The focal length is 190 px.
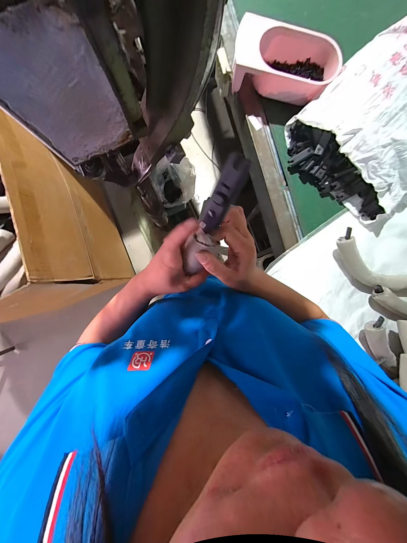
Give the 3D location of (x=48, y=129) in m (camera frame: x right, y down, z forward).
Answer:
(-0.139, -0.128, 0.169)

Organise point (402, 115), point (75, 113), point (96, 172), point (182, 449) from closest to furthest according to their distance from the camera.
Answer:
point (182, 449), point (75, 113), point (96, 172), point (402, 115)

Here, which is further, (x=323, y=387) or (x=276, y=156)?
(x=276, y=156)

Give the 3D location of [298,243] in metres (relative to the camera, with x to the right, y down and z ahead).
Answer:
(0.295, -0.087, 0.586)

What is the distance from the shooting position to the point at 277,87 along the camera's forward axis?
0.577 metres

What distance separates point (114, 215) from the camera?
57.18 inches

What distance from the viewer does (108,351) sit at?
240mm

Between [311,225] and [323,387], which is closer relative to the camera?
[323,387]

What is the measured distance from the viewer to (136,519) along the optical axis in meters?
0.121

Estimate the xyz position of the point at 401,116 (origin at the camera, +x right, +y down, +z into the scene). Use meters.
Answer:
(0.535, -0.421, 0.508)

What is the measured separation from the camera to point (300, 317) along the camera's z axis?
33.0 centimetres

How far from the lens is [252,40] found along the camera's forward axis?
50.5cm

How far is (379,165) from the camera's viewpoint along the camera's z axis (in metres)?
0.511

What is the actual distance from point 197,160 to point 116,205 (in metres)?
0.739

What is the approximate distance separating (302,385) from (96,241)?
1063mm

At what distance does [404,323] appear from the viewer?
515 millimetres

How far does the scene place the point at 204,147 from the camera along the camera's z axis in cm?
144.9

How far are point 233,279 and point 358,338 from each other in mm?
598

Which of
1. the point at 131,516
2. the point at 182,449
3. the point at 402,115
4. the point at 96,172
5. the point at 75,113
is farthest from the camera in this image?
the point at 402,115

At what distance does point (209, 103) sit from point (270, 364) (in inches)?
68.17

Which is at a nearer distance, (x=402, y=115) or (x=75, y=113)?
(x=75, y=113)

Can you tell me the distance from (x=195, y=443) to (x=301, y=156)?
72.7 centimetres

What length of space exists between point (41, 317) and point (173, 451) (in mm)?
1689
